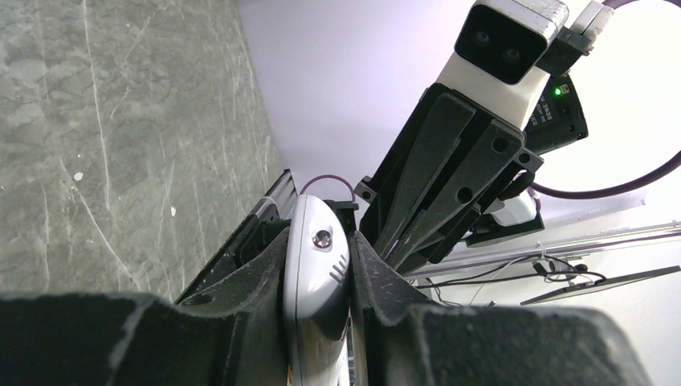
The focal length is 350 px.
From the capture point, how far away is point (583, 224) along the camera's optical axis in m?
0.865

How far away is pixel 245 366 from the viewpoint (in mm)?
64

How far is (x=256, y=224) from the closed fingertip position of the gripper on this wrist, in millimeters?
403

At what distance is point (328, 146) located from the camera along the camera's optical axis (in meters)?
0.780

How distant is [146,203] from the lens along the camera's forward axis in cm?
30.7

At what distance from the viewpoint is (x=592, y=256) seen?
80.7 cm

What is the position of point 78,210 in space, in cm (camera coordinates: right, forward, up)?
(-18.0, 23.7, -1.0)

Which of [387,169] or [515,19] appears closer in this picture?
[515,19]

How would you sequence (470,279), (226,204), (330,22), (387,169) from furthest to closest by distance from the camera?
(470,279)
(330,22)
(226,204)
(387,169)

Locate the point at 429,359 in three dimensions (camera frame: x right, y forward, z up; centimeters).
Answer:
(0.9, 3.4, -1.6)

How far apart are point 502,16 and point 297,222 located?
0.450ft

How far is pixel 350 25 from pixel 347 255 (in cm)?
68.9

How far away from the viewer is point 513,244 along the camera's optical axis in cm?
84.7

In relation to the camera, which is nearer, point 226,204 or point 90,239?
point 90,239

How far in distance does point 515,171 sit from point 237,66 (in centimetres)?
53.1

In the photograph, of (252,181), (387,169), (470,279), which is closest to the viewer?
(387,169)

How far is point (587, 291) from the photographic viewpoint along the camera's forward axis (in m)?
0.744

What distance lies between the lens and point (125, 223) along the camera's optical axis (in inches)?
10.92

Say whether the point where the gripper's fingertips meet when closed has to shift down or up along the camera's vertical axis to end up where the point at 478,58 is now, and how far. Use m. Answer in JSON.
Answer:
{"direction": "up", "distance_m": 0.091}

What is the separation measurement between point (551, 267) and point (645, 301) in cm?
26.0

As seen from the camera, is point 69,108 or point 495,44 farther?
point 69,108

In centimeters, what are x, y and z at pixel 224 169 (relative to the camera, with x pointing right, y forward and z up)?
(-15.8, 47.7, 3.6)

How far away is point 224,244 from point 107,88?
21.8 centimetres

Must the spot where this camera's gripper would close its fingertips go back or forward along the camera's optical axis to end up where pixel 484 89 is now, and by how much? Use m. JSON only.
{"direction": "forward", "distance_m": 0.039}

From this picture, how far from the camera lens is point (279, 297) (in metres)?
0.096

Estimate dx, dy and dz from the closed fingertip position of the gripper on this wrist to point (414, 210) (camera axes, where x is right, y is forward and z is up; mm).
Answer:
(47, 39, 9)

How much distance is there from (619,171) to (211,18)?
0.910 m
